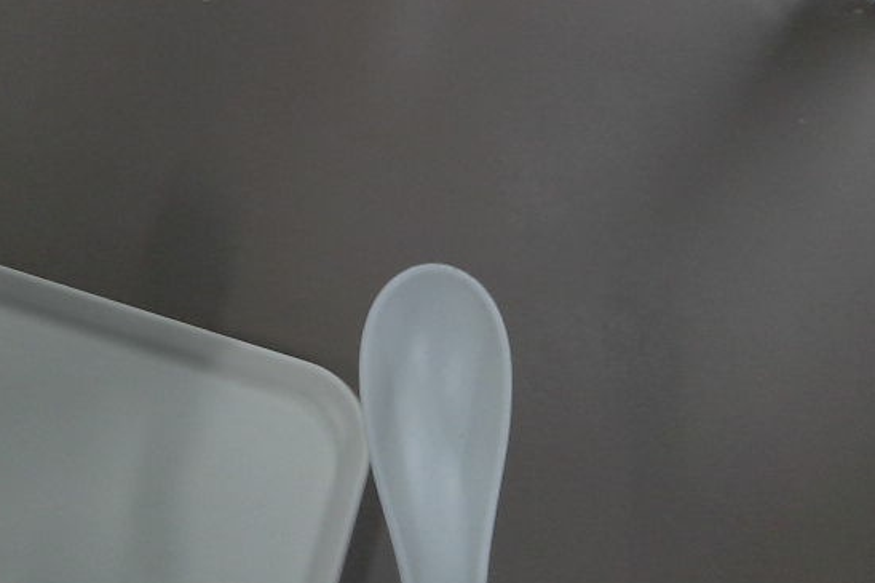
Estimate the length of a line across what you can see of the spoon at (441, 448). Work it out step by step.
True size ≈ 3.8 cm
Edge pixels: (368, 451), (506, 446)
Size in the image = √((506 − 368)² + (451 − 446)²) = 138 px
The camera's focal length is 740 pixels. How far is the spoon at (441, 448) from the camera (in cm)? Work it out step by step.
Depth = focal length × true size ÷ size in the image = 740 × 3.8 ÷ 138 = 20.4 cm
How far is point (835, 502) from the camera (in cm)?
34.3
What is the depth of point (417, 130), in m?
0.38
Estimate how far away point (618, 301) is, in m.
0.36
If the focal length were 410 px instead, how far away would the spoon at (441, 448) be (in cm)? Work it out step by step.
Depth = focal length × true size ÷ size in the image = 410 × 3.8 ÷ 138 = 11.3 cm
